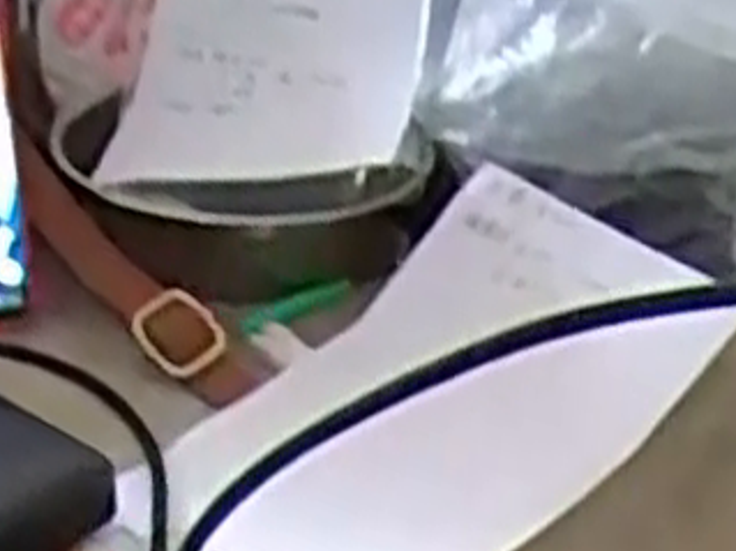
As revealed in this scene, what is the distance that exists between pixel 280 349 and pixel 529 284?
0.100 m

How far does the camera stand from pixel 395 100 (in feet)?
2.251

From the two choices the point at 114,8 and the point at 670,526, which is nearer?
the point at 670,526

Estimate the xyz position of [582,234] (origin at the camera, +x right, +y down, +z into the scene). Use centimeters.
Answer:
(8.5, -1.6, 62.5)

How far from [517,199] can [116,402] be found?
0.177 metres

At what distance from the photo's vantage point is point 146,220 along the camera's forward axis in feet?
2.115

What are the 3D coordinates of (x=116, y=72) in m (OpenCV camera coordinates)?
(-0.121, -0.098, 0.779)

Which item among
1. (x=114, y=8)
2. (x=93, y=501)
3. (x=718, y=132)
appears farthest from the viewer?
(x=114, y=8)

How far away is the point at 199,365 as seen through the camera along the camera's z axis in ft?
2.008

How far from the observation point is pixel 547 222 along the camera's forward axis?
631 mm

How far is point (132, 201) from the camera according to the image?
0.636m

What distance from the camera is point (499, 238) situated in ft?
2.101

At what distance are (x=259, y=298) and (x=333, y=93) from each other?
4.14 inches

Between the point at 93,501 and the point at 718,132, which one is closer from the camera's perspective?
the point at 93,501

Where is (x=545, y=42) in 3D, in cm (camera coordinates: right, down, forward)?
(7.1, -9.2, 63.5)

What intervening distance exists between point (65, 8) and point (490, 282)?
26.1 cm

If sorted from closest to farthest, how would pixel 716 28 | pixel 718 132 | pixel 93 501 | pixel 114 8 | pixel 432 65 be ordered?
pixel 93 501
pixel 716 28
pixel 718 132
pixel 432 65
pixel 114 8

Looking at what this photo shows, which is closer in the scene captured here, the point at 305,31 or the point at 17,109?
the point at 17,109

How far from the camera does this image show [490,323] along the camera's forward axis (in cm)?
63.0

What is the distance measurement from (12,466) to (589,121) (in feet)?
0.877

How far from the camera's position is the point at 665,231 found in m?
0.642

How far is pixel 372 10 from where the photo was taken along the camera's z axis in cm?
72.4

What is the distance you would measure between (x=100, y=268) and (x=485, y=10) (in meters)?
0.189
